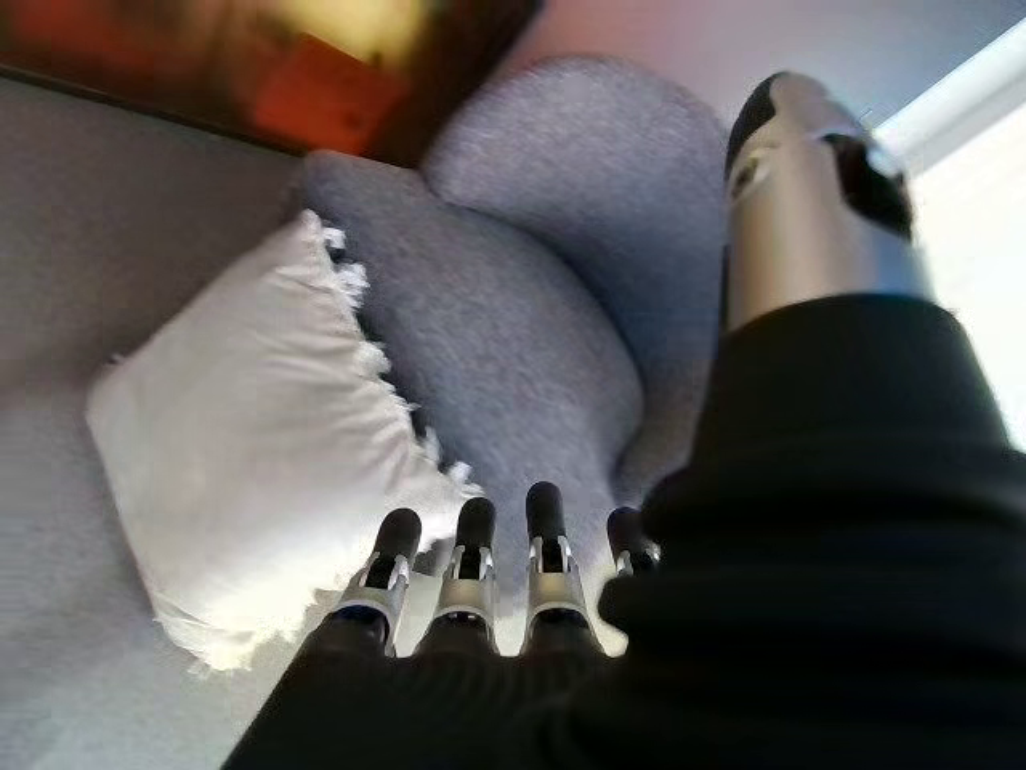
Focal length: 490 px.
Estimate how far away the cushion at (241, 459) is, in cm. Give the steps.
True span ≈ 32.2 cm
Opposite edges: (124, 530), (383, 376)
Apparent span = √((383 − 124)² + (530 − 376)²) = 301 px
Depth = focal length × true span ÷ apparent span = 490 × 32.2 ÷ 301 = 52.4 cm
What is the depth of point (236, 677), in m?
0.577
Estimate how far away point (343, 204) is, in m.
0.582
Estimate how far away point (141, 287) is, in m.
0.735
